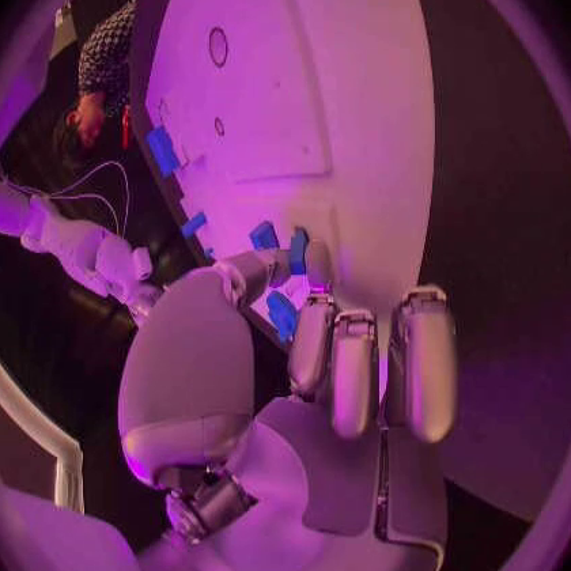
**Estimate the distance between the camera and the spot at (384, 347). Measure in m. No need to be exact.**
Approx. 0.14 meters.

**Estimate the distance between the camera and the spot at (201, 235). Measure in m. No need to be exact.**
Approx. 0.31 meters.

**Estimate the distance between the camera and the spot at (370, 288). Measure in m. No need to be exact.**
Approx. 0.12 meters.

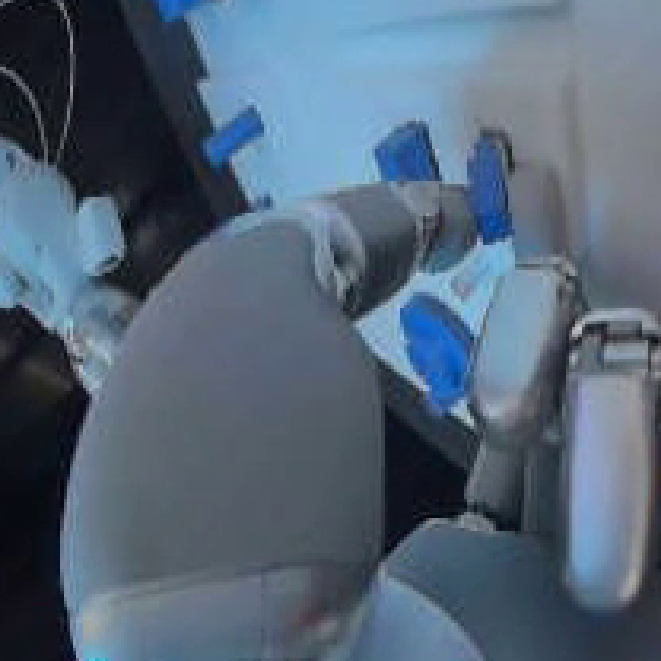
**Estimate the distance between the camera and the spot at (567, 87). Measure in m. No need to be exact.**
Approx. 0.09 meters.

**Estimate the distance between the camera and the spot at (297, 112). Measure in m. No need to be exact.**
Approx. 0.22 meters.

**Estimate the distance between the camera and the spot at (424, 96). Measure in m. No need to be exact.**
Approx. 0.14 meters.

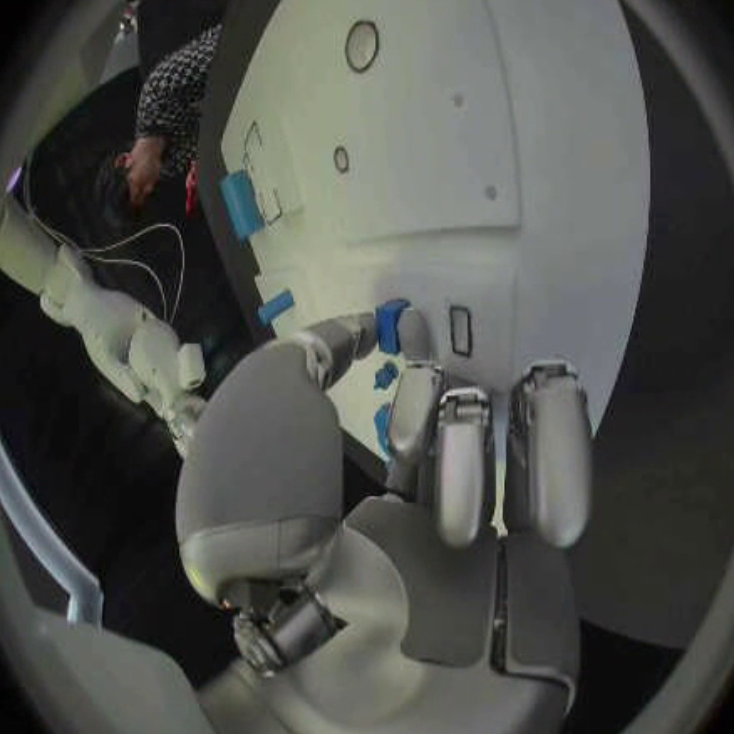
**Estimate the distance between the camera and the spot at (565, 245). Measure in m. No need to be exact.**
Approx. 0.06 meters.

**Estimate the distance between the camera and the spot at (506, 158). Measure in m. No need to be exact.**
Approx. 0.06 meters.

**Estimate the distance between the camera and the spot at (356, 382). Measure in m. No need to be exact.**
Approx. 0.24 meters.

